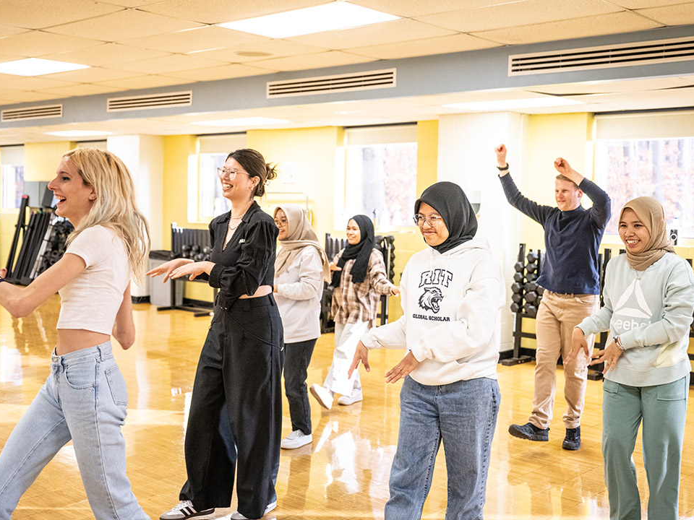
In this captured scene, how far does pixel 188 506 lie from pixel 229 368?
28.2 inches

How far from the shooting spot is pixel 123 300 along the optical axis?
2.70 metres

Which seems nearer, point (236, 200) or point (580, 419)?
point (236, 200)

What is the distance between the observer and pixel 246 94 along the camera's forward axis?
775 cm

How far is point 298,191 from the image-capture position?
1016cm

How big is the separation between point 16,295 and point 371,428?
3360 millimetres

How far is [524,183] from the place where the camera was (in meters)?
8.09

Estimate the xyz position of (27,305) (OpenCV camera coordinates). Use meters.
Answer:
(-0.95, 0.14, 2.33)

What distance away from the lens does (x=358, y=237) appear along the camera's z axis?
590 centimetres

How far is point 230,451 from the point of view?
3.60m

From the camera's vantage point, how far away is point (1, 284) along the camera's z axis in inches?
94.5

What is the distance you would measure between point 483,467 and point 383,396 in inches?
138

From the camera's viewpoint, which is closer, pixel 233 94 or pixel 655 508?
pixel 655 508

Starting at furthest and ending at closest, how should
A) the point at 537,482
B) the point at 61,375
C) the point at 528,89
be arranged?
the point at 528,89 → the point at 537,482 → the point at 61,375

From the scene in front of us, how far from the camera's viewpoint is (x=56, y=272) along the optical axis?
2.39 metres

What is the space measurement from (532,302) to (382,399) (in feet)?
7.20

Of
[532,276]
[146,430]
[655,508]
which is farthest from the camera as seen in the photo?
[532,276]

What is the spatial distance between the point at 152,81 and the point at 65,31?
245cm

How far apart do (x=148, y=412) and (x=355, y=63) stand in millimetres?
3395

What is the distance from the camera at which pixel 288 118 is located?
8823 millimetres

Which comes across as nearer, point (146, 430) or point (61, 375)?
point (61, 375)

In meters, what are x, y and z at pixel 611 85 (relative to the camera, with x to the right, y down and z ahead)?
(1.96, -1.29, 5.78)

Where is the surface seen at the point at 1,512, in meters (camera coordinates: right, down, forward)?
(-1.09, 0.79, 2.44)
